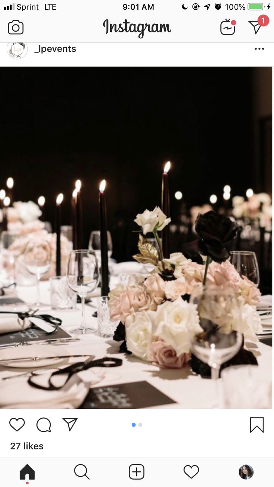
the flower arrangement at column 170, row 293 width across: 1.2 ft
the black taper candle at column 104, row 240 or the water glass at column 82, row 280 larger: The black taper candle
grip width for the water glass at column 82, row 280: 0.3 ft
farther item, the water glass at column 82, row 280 vs the flower arrangement at column 170, row 293: The water glass
physical length of the empty wine glass at column 216, row 327: 0.6 ft
